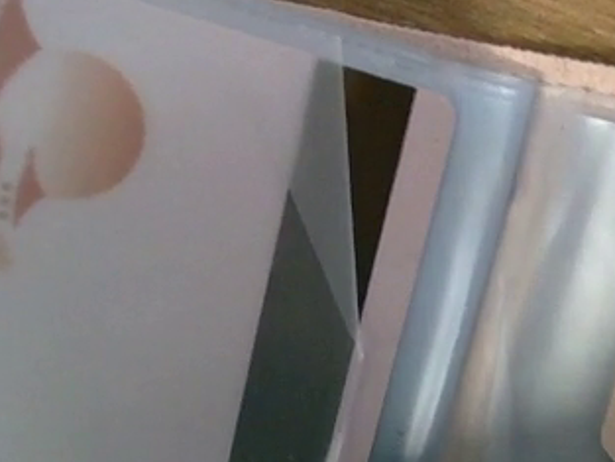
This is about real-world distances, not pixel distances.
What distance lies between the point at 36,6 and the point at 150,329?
0.141ft

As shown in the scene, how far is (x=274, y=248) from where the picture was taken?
94 millimetres

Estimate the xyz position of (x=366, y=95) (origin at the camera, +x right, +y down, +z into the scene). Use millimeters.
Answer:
(7, -15, 90)

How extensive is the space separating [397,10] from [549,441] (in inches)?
2.25

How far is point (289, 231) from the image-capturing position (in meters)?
0.09

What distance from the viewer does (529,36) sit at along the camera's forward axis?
0.09 m

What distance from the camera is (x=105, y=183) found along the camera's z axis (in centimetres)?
9.9

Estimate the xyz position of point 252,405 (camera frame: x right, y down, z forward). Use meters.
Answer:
(-0.007, 0.022, 0.096)

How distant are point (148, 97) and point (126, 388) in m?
0.04

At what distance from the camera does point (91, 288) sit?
0.10 meters

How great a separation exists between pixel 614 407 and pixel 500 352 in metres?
0.01

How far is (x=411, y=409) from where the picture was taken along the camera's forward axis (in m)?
0.09

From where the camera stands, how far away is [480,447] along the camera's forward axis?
9.1 centimetres

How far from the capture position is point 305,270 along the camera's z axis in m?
0.09

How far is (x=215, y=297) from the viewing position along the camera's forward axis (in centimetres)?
9.6

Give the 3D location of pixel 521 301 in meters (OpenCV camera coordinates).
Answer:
(0.025, 0.008, 0.088)

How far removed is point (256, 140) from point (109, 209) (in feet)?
0.07
